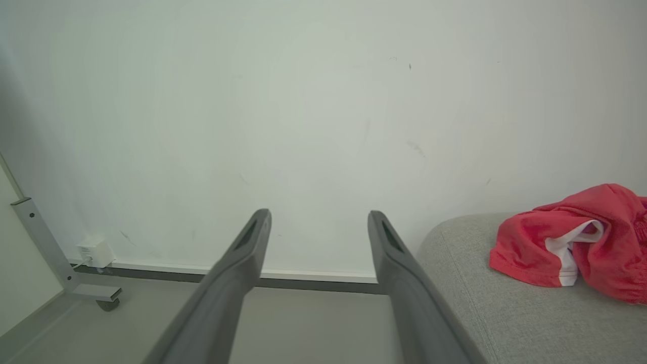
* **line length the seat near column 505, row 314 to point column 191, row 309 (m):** 0.318
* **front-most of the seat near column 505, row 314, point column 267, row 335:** seat near column 505, row 314
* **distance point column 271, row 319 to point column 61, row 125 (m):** 0.799
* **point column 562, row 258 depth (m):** 0.259
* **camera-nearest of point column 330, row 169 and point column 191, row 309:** point column 191, row 309
